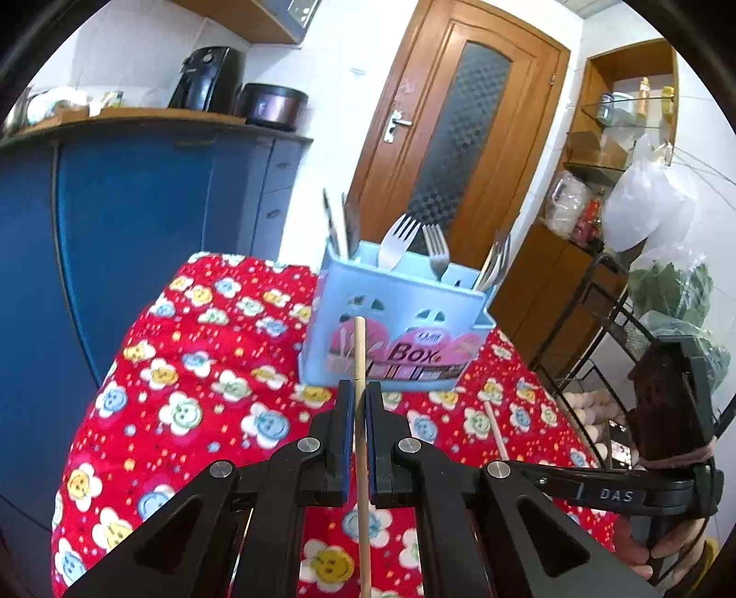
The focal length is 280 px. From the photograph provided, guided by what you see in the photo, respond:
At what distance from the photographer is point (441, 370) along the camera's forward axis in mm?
298

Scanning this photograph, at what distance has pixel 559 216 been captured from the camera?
994mm

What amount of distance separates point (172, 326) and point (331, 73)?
1.425 metres

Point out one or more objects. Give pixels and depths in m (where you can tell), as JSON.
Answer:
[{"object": "thin wooden chopstick", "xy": [359, 350]}, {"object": "table", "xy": [193, 368], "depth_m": 0.239}, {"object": "light blue plastic box", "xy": [396, 322], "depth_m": 0.243}, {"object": "brown wooden door", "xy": [460, 138], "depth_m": 1.144}]

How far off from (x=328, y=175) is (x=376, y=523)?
144.3 cm

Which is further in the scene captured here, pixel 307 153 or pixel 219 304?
pixel 307 153

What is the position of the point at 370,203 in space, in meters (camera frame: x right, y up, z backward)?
(0.044, 0.569, -1.364)

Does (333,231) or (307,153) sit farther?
(307,153)

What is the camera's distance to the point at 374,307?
0.762ft

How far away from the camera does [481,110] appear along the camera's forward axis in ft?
3.432

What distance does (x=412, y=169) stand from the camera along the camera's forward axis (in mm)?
1258

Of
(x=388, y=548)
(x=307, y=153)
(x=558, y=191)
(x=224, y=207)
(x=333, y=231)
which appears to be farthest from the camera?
(x=307, y=153)

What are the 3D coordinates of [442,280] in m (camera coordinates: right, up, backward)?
(0.089, 0.038, -0.304)

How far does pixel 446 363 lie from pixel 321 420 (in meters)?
0.223

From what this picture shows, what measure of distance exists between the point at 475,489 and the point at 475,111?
1542mm

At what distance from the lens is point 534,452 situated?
262mm

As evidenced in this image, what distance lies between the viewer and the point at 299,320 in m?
0.363

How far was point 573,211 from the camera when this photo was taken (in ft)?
3.069
